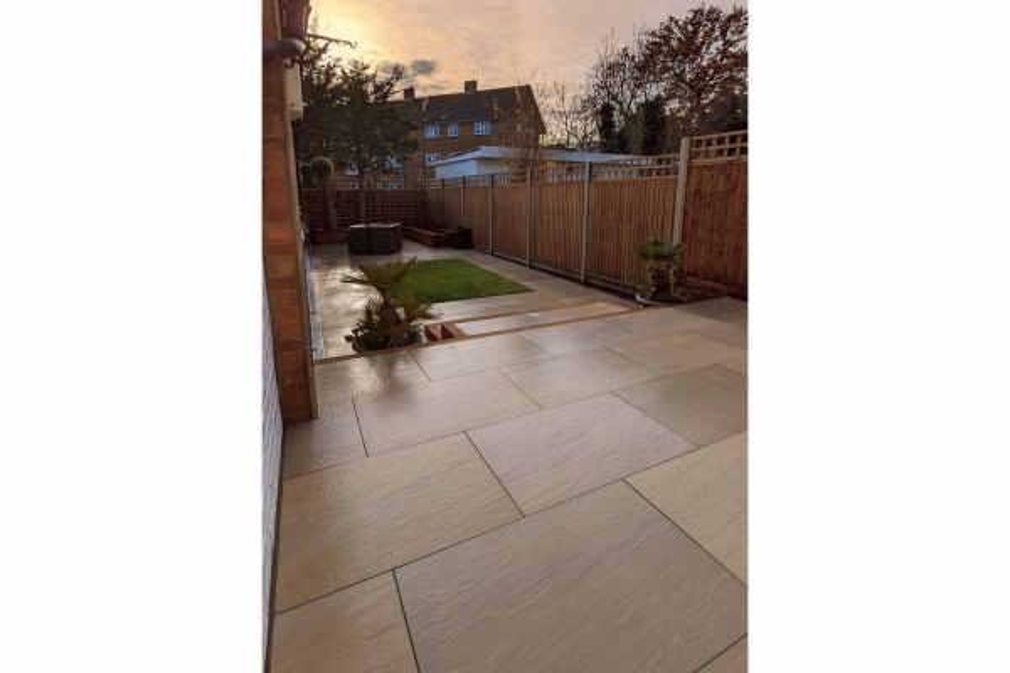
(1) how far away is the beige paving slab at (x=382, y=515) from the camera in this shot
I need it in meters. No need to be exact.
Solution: I'd say 2.1 m.
